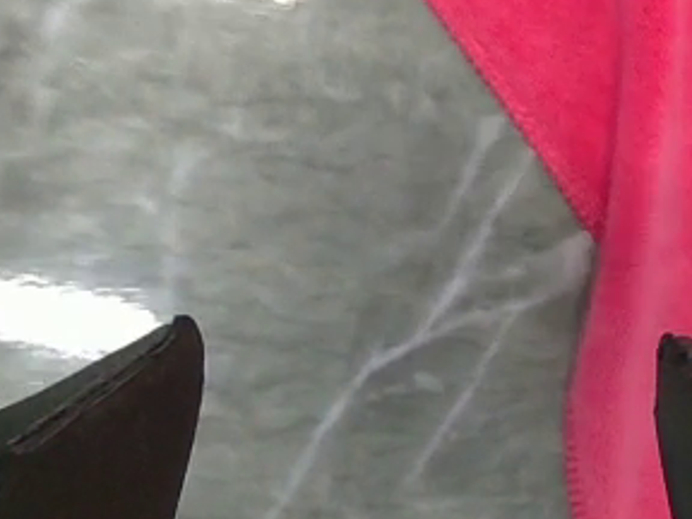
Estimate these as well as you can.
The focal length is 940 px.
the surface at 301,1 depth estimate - 247 millimeters.
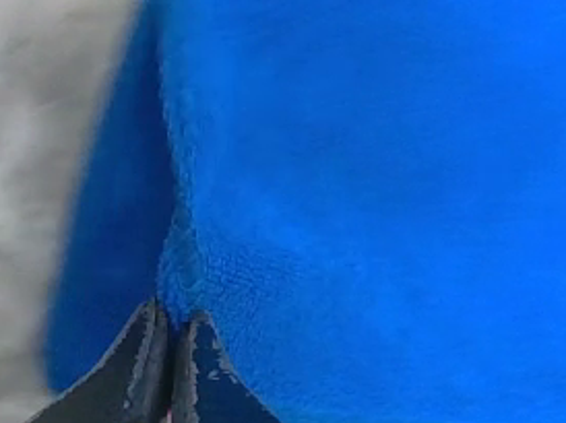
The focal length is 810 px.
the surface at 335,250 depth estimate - 181 millimeters.
